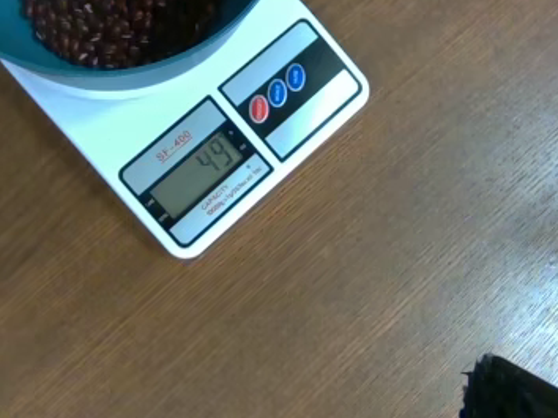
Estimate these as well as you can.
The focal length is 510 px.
**Question:** Does the hand's line of travel pass the scale near (193, 147) at a distance of 0.05 m or less?
(A) No
(B) Yes
**Answer:** (B) Yes

**Question:** So how far away from us is the scale near (193, 147) in this picture?
(A) 0.29 m
(B) 2.01 m
(C) 0.55 m
(D) 1.05 m
**Answer:** (A) 0.29 m

